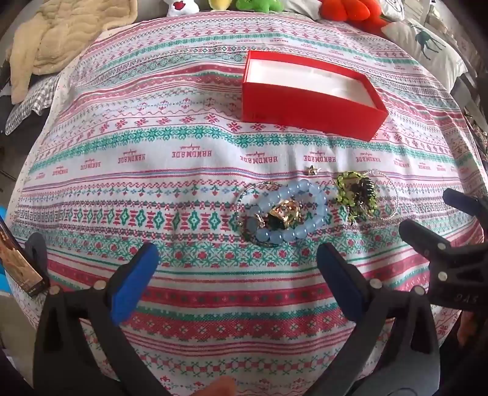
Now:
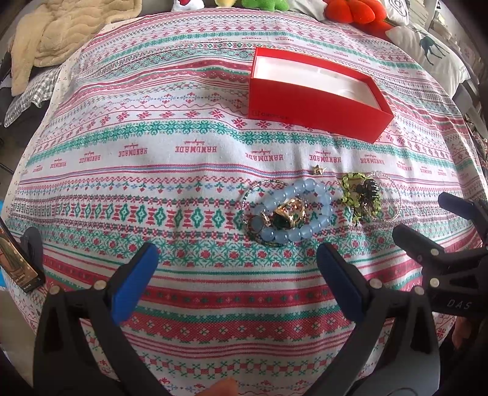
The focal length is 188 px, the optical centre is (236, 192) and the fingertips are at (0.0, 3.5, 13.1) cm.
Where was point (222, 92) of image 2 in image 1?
[217, 96]
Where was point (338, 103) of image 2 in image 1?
[332, 103]
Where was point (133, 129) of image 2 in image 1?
[131, 136]
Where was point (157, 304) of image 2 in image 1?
[156, 304]
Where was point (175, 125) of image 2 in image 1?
[171, 130]
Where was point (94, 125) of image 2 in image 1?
[93, 133]
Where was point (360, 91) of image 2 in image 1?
[355, 90]
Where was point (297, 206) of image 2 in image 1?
[292, 207]
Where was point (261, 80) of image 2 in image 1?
[254, 83]
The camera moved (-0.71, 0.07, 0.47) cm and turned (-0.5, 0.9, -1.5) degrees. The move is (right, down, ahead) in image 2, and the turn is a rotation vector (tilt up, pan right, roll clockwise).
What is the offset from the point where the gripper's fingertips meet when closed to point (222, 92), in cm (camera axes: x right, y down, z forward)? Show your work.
In image 1: (217, 96)
Lens distortion: too large to triangulate
Estimated depth ≈ 21.4 cm
Right of the camera ≈ -1.7 cm
Down from the camera ≈ -12.6 cm
Offset = (right, down, depth) − fingertips = (-1.7, -12.6, 21.4) − (0.0, 3.5, 13.1) = (-1.7, -16.1, 8.3) cm
Between the fingers? no
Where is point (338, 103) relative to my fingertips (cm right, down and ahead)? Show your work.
In image 1: (332, 103)
Lens distortion: too large to triangulate
Estimated depth ≈ 16.2 cm
Right of the camera ≈ 10.9 cm
Down from the camera ≈ -9.4 cm
Offset = (right, down, depth) − fingertips = (10.9, -9.4, 16.2) − (0.0, 3.5, 13.1) = (10.9, -12.9, 3.1) cm
Between the fingers? no
